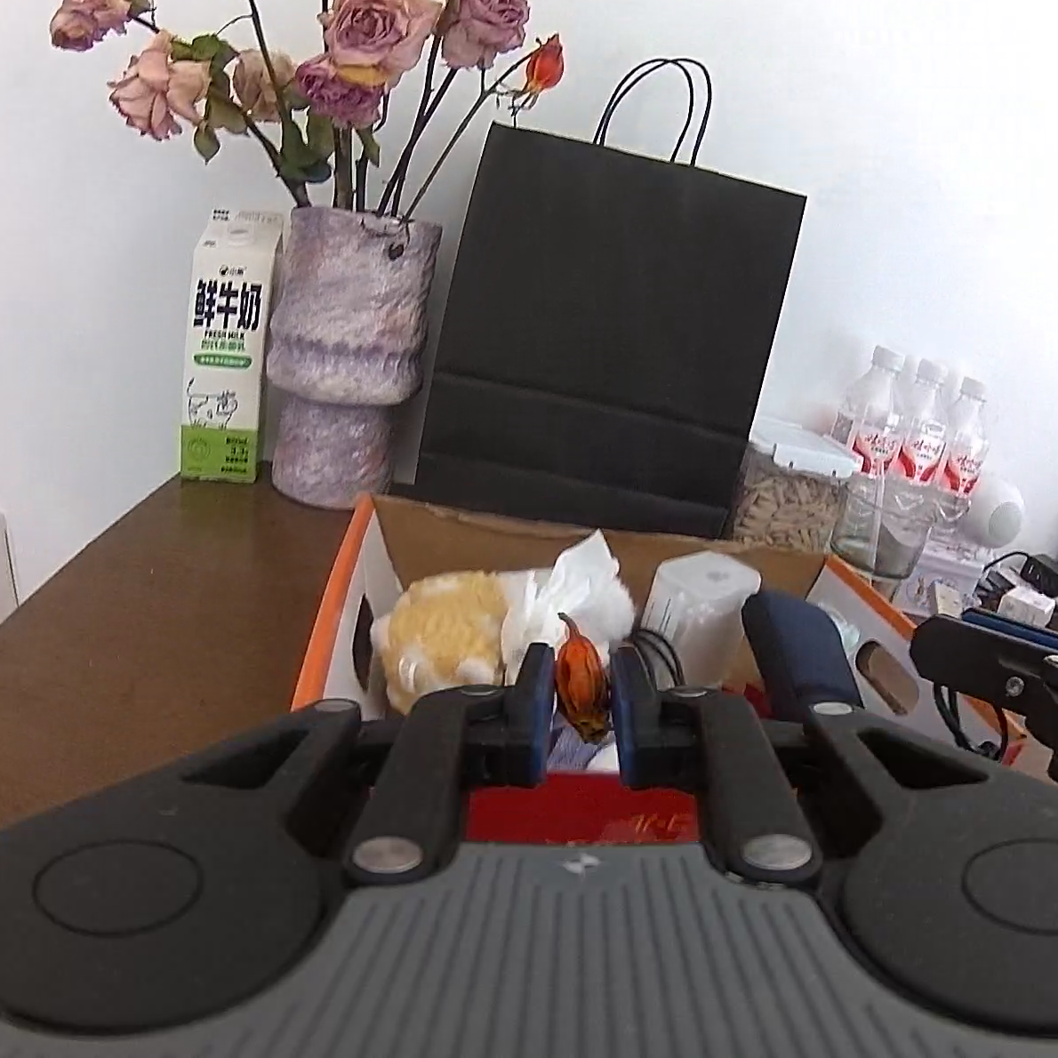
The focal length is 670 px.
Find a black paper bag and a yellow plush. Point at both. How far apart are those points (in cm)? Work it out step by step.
Black paper bag: at (608, 330), depth ≈ 49.6 cm
Yellow plush: at (439, 641), depth ≈ 26.6 cm
Offset in the image plane ≈ 20.3 cm
Depth offset = 49.6 - 26.6 = 23.0 cm
Distance = √(offset in the image plane² + depth offset²) = √(20.3² + 23.0²) = 30.7 cm
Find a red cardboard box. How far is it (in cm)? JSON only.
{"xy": [324, 641], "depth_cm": 23.8}
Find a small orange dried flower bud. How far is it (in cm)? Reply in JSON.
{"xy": [581, 685], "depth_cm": 13.8}
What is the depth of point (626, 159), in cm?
46.1
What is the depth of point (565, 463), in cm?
52.6
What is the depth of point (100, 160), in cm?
49.0
